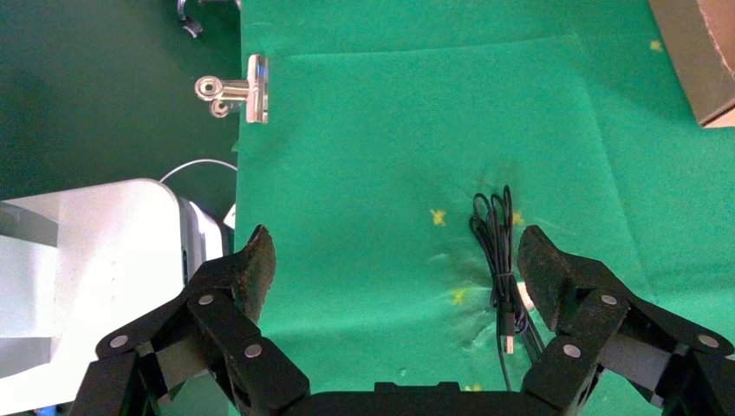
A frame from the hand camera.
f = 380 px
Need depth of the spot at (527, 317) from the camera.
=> 29.7 cm or so.
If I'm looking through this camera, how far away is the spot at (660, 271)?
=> It's about 31.2 cm away.
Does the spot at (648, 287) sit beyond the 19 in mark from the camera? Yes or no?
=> no
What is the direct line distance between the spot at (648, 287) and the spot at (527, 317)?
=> Somewhere around 10.8 cm.
